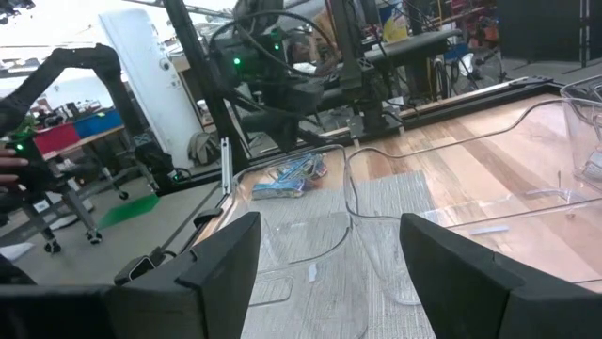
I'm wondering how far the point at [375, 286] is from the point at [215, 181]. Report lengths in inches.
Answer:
25 inches
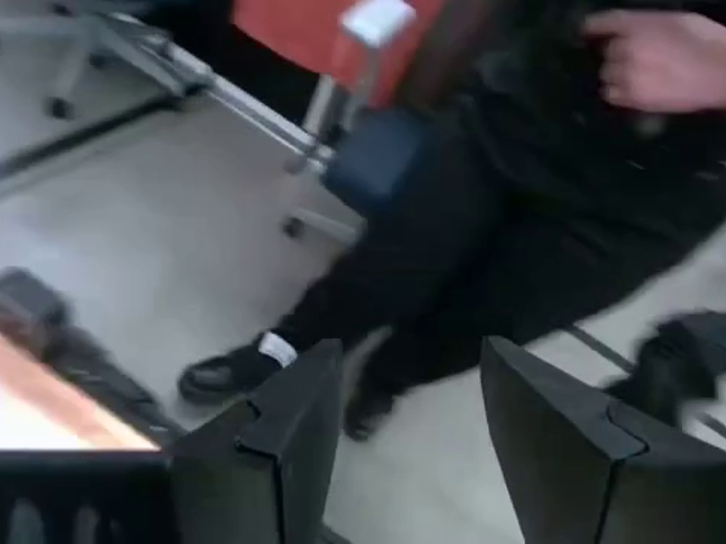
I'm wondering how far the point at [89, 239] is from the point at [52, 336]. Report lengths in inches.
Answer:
47 inches
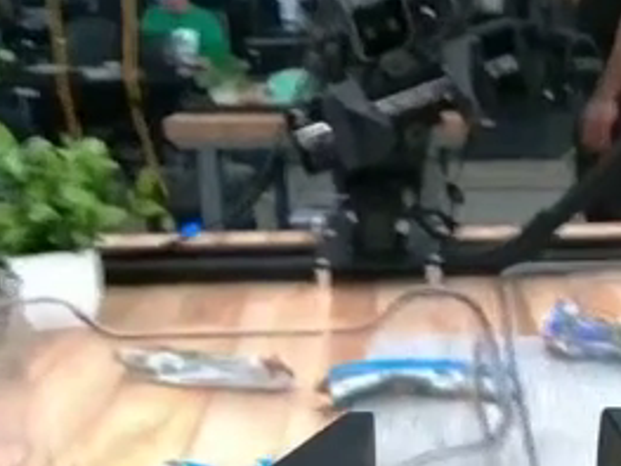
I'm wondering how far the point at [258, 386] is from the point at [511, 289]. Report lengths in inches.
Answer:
11 inches
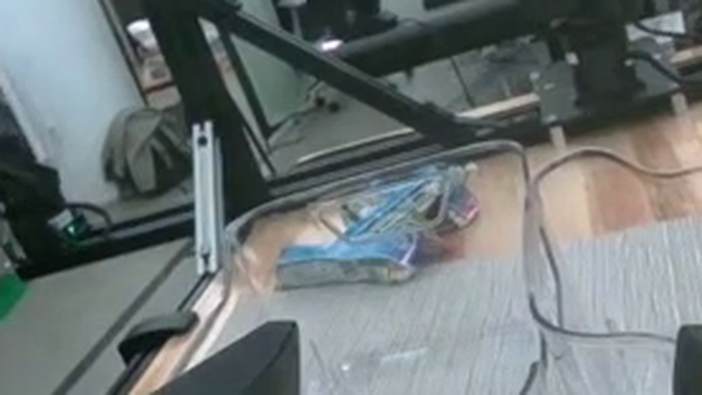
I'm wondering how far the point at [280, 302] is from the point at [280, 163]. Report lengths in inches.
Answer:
11 inches
